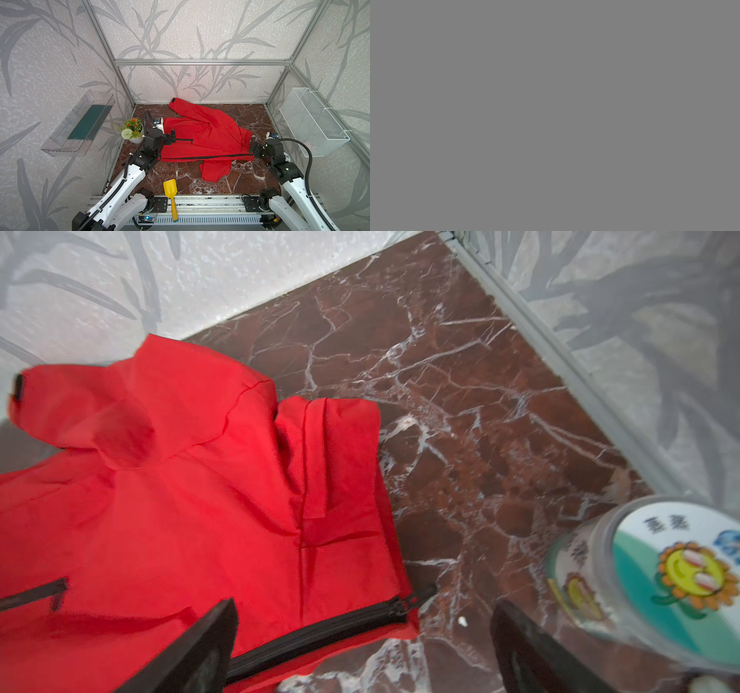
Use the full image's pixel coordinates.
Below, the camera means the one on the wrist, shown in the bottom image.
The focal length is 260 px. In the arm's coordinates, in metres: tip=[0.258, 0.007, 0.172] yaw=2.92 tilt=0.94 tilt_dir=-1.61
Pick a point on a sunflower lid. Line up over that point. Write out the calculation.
Sunflower lid: pixel (656, 574)
Going straight down, the gripper lands at: (391, 605)
Gap right in the image ≈ 0.148 m
Gap up in the image ≈ 0.015 m
Image right, in the arm's axes = (cos(yaw), sin(yaw)) = (cos(2.92), sin(2.92)) = (-0.976, 0.220)
Image up, in the arm's axes = (-sin(yaw), cos(yaw)) = (-0.220, -0.976)
Move = gap right × image right + gap up × image up = 0.148 × (-0.976, 0.220) + 0.015 × (-0.220, -0.976) = (-0.148, 0.018) m
Target = tip + move = (0.258, 0.007) + (-0.148, 0.018) = (0.110, 0.025) m
Length of the move = √((-0.148)² + 0.018²) = 0.149 m
Lined up before moving (within 0.02 m)? 0.149 ≥ 0.02, so no
